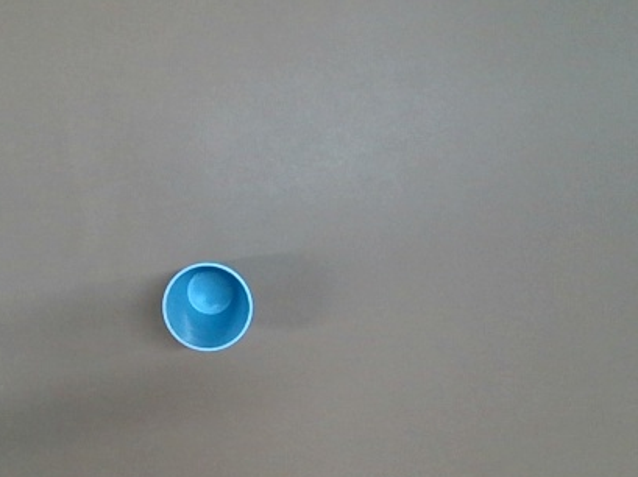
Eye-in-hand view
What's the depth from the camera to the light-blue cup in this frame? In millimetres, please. 624 millimeters.
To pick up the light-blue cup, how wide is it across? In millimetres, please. 90 millimeters.
